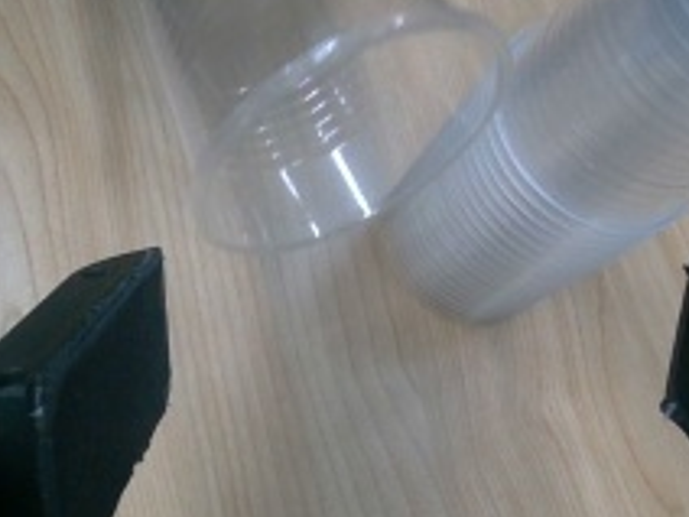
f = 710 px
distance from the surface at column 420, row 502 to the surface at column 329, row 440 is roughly 3.8 centimetres
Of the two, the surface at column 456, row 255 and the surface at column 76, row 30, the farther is the surface at column 76, row 30.
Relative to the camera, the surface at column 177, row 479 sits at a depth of 22.2 centimetres.
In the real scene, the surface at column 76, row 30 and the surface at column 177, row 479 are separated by 16.9 centimetres, point to point.
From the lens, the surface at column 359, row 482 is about 23.8 centimetres away.
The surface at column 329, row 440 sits 24.0 centimetres from the camera.
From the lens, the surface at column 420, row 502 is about 24.2 centimetres away.
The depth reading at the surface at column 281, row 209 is 15.2 centimetres.
